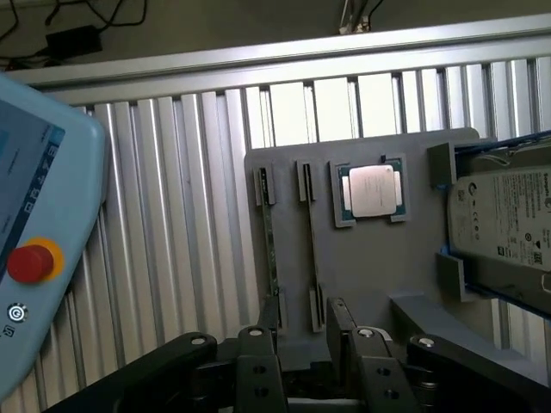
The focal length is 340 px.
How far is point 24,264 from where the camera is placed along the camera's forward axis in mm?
256

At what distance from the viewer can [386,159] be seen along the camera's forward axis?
0.286 meters

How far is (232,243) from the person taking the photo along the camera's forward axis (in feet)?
1.014

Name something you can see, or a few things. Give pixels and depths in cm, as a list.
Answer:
- CPU (372, 191): 28.4 cm
- drive (504, 215): 21.9 cm
- grey jig (379, 275): 30.0 cm
- teach pendant (39, 189): 27.3 cm
- thin green ram stick (269, 249): 29.3 cm
- red stop button (31, 263): 25.6 cm

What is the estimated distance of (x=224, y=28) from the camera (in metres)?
1.121

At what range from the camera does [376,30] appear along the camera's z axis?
1.076 meters

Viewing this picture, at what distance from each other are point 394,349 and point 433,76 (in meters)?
0.277

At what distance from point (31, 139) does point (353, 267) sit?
0.289 metres

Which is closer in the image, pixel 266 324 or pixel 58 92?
pixel 266 324

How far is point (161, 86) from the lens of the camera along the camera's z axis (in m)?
0.305

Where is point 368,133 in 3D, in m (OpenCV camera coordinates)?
(0.083, -0.068, 0.302)

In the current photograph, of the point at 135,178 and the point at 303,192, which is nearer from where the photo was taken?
the point at 303,192

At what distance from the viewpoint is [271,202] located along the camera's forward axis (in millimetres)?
278

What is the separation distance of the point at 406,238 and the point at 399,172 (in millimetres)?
60

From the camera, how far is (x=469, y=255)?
10.35 inches

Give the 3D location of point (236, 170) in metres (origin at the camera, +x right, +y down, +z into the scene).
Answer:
(-0.035, -0.036, 0.305)

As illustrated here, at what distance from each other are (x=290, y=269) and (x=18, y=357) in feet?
0.790

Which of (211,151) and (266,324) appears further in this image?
(211,151)
